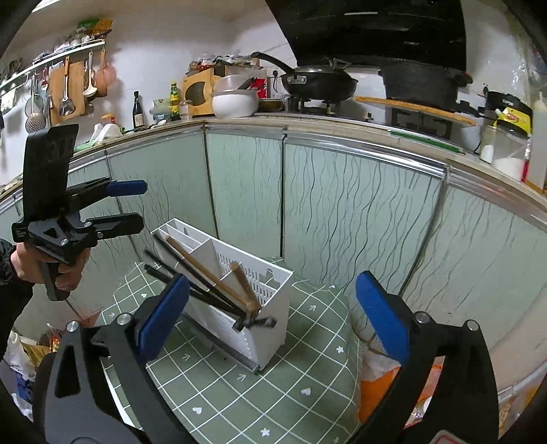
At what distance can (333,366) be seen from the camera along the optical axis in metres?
0.29

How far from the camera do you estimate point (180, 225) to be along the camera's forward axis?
34.3 cm

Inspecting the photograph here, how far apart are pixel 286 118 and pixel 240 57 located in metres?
0.71

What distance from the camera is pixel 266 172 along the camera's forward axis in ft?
2.26

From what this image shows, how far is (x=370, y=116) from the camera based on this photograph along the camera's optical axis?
531 millimetres

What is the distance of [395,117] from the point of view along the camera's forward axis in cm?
59.1

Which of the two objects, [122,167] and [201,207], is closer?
[122,167]

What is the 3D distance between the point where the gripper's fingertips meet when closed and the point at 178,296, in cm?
5.9

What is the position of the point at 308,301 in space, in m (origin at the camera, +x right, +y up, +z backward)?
(0.078, -0.175, -0.415)

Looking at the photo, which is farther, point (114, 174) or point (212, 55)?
point (212, 55)

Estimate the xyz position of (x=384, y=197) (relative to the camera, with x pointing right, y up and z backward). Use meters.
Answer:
(0.266, 0.050, -0.444)

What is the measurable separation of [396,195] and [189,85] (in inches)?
51.38

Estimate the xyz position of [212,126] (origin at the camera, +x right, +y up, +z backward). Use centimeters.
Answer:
(-24.5, 38.5, -80.4)

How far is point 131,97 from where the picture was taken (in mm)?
925

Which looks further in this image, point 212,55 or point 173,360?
point 212,55

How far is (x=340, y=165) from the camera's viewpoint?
49.7 cm

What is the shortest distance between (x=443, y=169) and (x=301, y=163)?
38.0 cm

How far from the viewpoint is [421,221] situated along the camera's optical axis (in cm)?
39.1

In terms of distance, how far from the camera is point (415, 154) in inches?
13.84

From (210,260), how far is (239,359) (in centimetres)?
16.6

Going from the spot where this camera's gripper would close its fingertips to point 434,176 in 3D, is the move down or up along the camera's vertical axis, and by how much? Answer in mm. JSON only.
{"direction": "up", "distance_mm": 124}

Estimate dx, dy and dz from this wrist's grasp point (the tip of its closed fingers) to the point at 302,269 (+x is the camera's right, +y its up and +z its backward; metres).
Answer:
(0.114, -0.152, -0.617)

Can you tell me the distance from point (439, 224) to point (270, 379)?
45.0 centimetres

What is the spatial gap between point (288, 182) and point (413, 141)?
389 mm

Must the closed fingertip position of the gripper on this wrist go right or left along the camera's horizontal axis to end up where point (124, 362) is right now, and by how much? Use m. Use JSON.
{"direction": "left", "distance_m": 0.049}

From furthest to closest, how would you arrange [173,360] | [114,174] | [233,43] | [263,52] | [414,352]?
[233,43] > [263,52] > [114,174] > [173,360] > [414,352]

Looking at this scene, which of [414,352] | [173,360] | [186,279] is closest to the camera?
[414,352]
